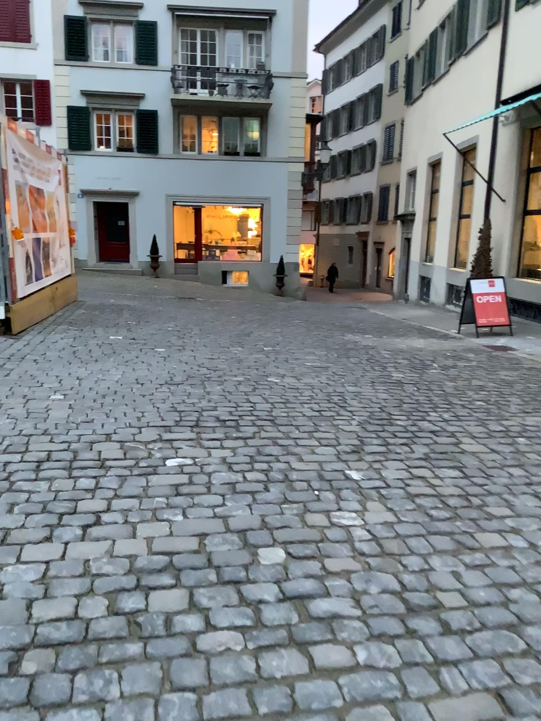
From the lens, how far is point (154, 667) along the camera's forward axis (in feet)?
5.88

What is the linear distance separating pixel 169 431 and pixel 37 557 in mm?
1614

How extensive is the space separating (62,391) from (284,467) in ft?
6.91

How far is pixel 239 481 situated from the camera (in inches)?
126

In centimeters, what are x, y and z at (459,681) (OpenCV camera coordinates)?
(57, 99, 179)

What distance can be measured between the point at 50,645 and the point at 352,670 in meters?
0.94

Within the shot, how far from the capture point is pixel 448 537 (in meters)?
2.67

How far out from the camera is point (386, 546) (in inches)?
101

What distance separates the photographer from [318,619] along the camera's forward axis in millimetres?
2051

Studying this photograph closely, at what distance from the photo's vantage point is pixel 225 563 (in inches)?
93.7

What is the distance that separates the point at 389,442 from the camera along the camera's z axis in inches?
156

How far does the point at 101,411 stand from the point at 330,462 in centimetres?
169

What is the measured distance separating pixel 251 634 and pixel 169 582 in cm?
41

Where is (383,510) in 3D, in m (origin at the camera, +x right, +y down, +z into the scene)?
(0.56, 0.77, 2.93)

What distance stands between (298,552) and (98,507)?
3.21 ft

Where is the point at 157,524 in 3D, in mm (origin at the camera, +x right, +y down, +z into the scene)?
(-501, 770, 2676)

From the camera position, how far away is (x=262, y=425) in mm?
4148

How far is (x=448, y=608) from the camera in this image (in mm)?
2148
